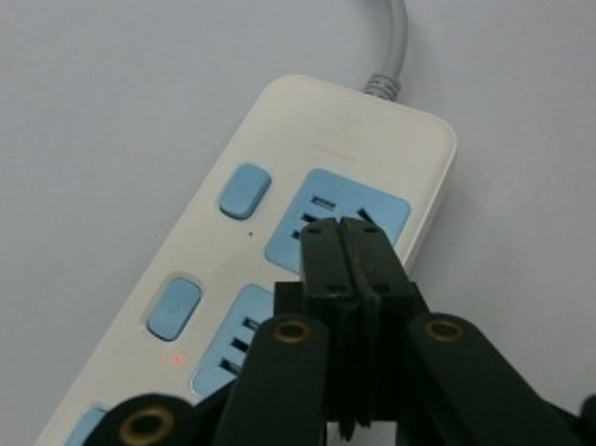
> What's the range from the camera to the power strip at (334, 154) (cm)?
15.0
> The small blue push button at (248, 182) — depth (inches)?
5.9
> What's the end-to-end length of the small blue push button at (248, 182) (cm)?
1.9
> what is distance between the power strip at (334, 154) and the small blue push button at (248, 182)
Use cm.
2.9
